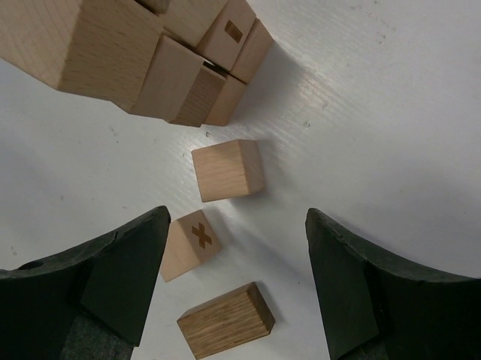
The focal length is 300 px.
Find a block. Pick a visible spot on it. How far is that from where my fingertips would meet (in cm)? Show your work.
Where the fingertips would meet: pixel (236, 215), depth ≈ 14.9 cm
Block: pixel (237, 318), depth ≈ 18.1 cm
Forward = object depth − fingertip depth = 18.1 − 14.9 = 3.2 cm
Right of the fingertips ≈ 0.0 cm
Down from the fingertips ≈ 6.8 cm
Straight-line distance = √(forward² + right² + down²) = √(3.2² + 0.0² + 6.8²) = 7.5 cm
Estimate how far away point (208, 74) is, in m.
0.13
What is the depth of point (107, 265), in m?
0.09
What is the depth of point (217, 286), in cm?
20.0
